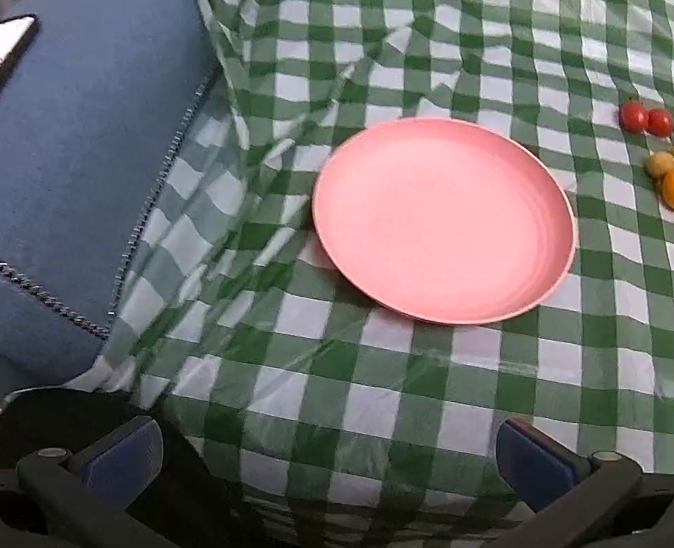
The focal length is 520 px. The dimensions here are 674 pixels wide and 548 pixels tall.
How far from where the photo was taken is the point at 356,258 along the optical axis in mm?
370

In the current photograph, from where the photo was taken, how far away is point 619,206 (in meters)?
0.403

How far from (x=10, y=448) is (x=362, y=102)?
1.349 feet

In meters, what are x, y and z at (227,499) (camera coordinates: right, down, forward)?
(-0.074, 0.151, 0.317)

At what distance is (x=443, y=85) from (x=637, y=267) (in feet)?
0.839

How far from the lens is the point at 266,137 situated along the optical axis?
43.9cm

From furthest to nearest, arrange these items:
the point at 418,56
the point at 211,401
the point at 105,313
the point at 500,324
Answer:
the point at 418,56
the point at 500,324
the point at 211,401
the point at 105,313

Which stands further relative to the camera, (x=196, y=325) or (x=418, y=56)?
(x=418, y=56)

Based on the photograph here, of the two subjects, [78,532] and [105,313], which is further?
[105,313]

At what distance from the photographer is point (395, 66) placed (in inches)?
19.65

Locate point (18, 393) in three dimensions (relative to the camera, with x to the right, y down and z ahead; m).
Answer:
(-0.199, 0.072, 0.270)

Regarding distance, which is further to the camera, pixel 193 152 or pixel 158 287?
pixel 193 152

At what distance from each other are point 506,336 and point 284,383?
0.512 ft

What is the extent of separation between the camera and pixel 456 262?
371 mm

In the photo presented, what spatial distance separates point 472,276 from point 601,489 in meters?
0.295

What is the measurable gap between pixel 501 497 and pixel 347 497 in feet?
0.322

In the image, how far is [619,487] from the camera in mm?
76

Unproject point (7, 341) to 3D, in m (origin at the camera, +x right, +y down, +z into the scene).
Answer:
(-0.172, 0.033, 0.227)

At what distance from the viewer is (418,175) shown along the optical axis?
0.413 meters

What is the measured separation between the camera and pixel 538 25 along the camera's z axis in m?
0.537

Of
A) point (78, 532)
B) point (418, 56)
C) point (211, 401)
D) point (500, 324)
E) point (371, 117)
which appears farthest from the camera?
point (418, 56)

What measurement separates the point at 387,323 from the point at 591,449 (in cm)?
16.5

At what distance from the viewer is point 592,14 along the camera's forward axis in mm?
518
